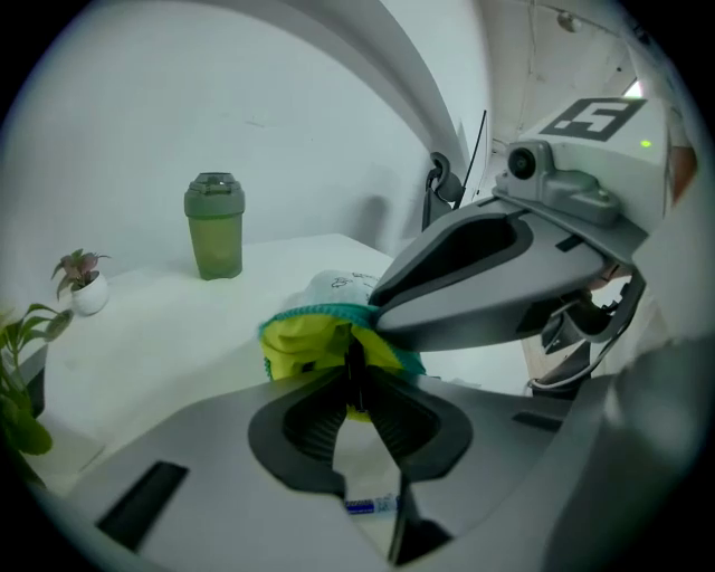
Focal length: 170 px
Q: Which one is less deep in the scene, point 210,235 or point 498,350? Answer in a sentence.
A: That's point 210,235.
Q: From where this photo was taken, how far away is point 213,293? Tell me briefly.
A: Somewhere near 0.198 m.
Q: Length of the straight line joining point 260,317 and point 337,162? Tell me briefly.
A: ~0.568 m
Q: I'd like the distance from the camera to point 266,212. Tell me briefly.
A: Maybe 0.425 m.
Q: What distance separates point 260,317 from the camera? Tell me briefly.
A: Estimated at 0.189 m.
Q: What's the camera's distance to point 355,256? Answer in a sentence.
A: It's 0.435 m away.
